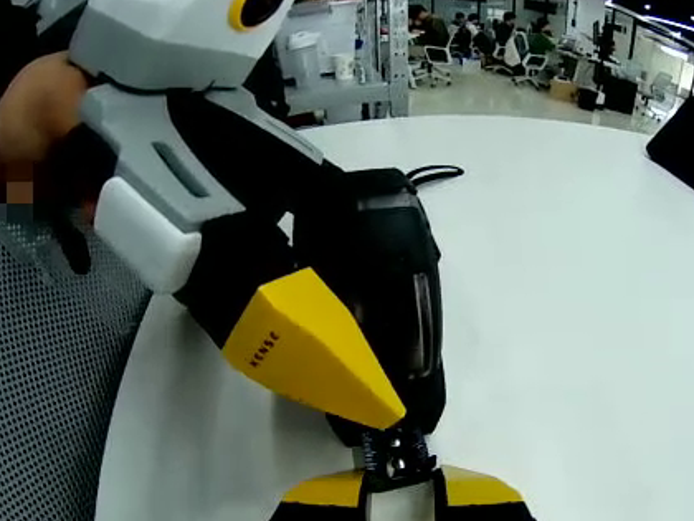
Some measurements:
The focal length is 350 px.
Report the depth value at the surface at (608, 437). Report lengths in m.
0.106 meters
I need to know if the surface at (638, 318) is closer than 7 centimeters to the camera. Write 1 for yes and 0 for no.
0
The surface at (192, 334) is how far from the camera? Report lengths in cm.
18.7 centimeters
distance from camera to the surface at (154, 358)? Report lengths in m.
0.177 meters
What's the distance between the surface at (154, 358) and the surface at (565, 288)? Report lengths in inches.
9.7 inches
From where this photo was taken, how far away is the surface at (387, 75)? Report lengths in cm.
89.2 centimeters
